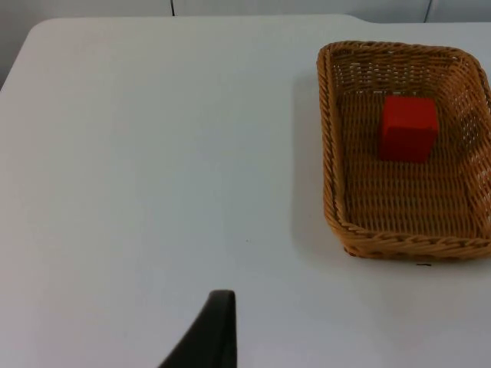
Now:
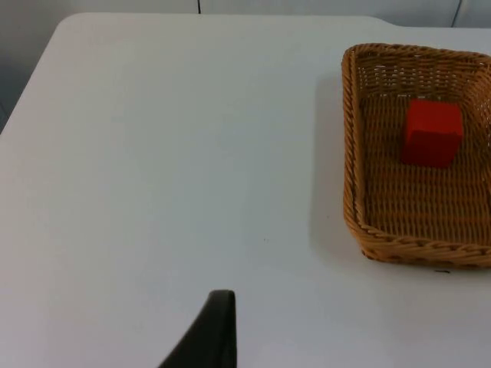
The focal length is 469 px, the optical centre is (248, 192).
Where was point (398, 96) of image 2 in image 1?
[374, 92]
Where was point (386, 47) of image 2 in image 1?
[360, 45]
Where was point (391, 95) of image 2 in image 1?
[367, 92]
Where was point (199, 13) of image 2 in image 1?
[174, 15]
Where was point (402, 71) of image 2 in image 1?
[377, 68]
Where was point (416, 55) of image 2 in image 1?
[390, 51]
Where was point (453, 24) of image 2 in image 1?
[425, 20]
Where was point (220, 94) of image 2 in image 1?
[197, 96]
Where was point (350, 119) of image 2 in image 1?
[328, 117]
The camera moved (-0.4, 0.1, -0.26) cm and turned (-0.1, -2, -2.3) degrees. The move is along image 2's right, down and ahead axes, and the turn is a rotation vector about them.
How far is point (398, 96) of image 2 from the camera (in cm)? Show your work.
Same point in image 1: (374, 92)
Lens distortion: small
With the camera's turn undone = (374, 92) rotated by (0.1, 2, 2.3) degrees = (396, 96)
Shift in x = 396 - 398 = -2 px, too small to triangulate
Depth by eye ≈ 59.4 cm
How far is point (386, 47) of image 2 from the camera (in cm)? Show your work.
Same point in image 1: (360, 45)
Lens distortion: small
With the camera's turn undone = (360, 45) rotated by (0.1, 2, 2.3) degrees = (383, 48)
Shift in x = 383 - 386 = -3 px, too small to triangulate
Depth by eye ≈ 57.1 cm
